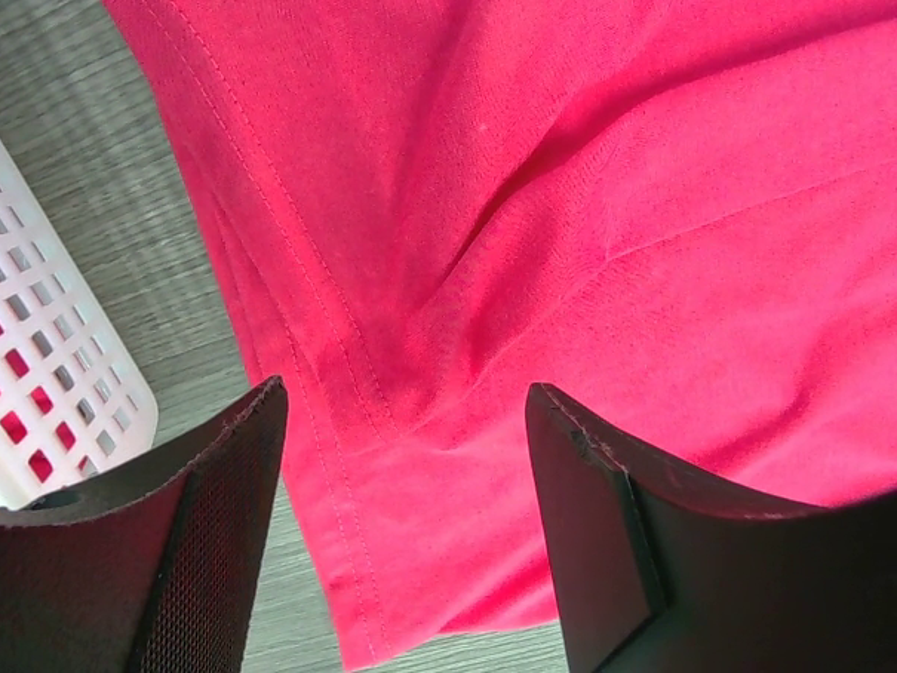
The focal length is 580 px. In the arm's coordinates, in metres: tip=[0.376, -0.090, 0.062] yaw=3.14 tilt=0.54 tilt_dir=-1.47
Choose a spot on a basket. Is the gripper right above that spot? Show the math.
Basket: at (52, 405)
Going straight down, the gripper lands at: (419, 336)
Error right in the picture ~ -0.087 m
Error up in the picture ~ 0.001 m
Picture right, in the arm's axes = (cos(yaw), sin(yaw)) = (cos(3.14), sin(3.14)) = (-1.000, 0.002)
Picture up, in the arm's axes = (-sin(yaw), cos(yaw)) = (-0.002, -1.000)
Move = error right * picture right + error up * picture up = -0.087 * (-1.000, 0.002) + 0.001 * (-0.002, -1.000) = (0.087, -0.001) m
New position = tip + move = (0.376, -0.090) + (0.087, -0.001) = (0.463, -0.091) m
Length of the move = sqrt(0.087**2 + (-0.001)**2) = 0.087 m
Lined up (within 0.02 m)? 0.087 >= 0.02, so no
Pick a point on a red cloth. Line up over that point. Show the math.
Red cloth: at (605, 180)
Going straight down, the gripper lands at: (419, 336)
Error right in the picture ~ 0.052 m
Error up in the picture ~ 0.050 m
Picture right, in the arm's axes = (cos(yaw), sin(yaw)) = (cos(3.14), sin(3.14)) = (-1.000, 0.002)
Picture up, in the arm's axes = (-sin(yaw), cos(yaw)) = (-0.002, -1.000)
Move = error right * picture right + error up * picture up = 0.052 * (-1.000, 0.002) + 0.050 * (-0.002, -1.000) = (-0.052, -0.050) m
New position = tip + move = (0.376, -0.090) + (-0.052, -0.050) = (0.324, -0.140) m
Length of the move = sqrt((-0.052)**2 + (-0.050)**2) = 0.072 m
Lined up already (within 0.02 m)? 0.072 >= 0.02, so no
